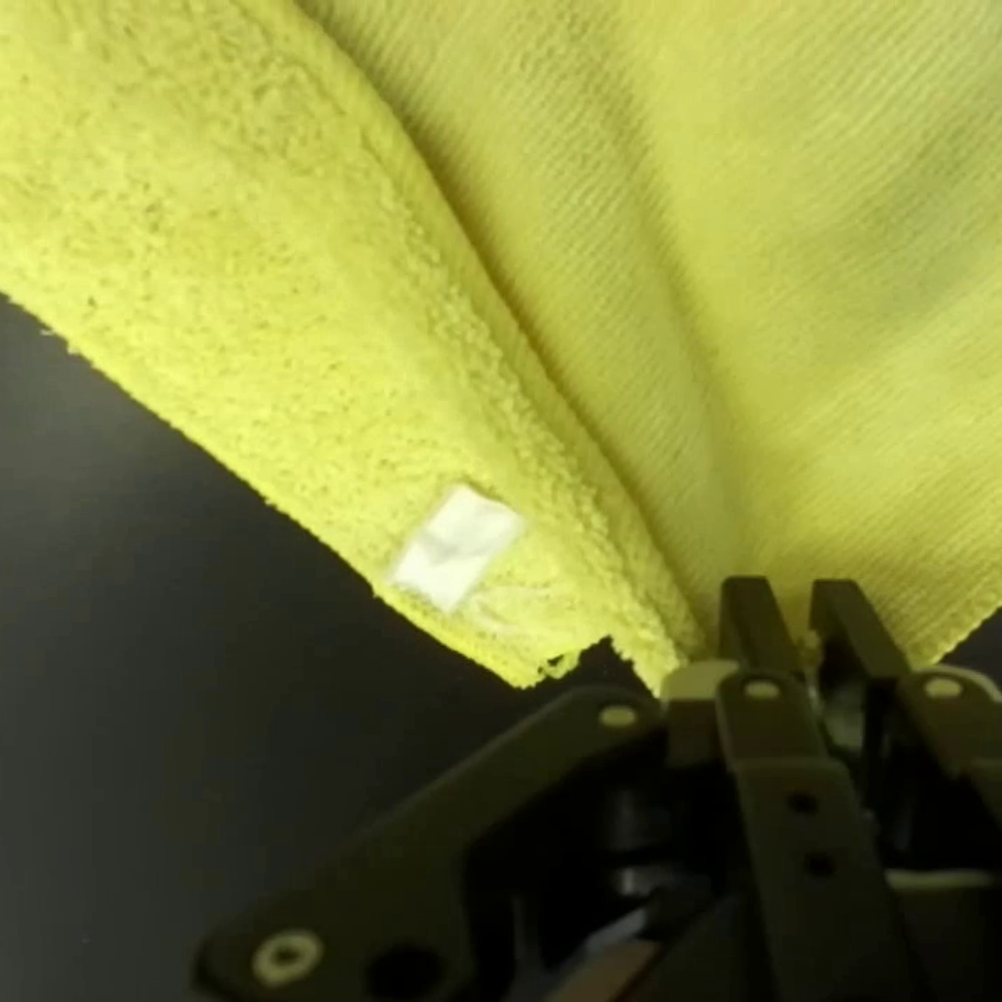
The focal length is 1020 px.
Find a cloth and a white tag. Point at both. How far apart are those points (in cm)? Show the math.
Cloth: pixel (724, 276), depth ~ 17.6 cm
White tag: pixel (471, 530), depth ~ 22.5 cm
Difference in the image plane ~ 6.7 cm
Depth difference = 22.5 - 17.6 = 4.9 cm
Straight-line distance = sqrt(difference in the image plane**2 + depth difference**2) = sqrt(6.7**2 + 4.9**2) = 8.3 cm
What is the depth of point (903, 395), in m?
0.18
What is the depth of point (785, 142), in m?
0.17
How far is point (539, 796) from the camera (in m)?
0.10
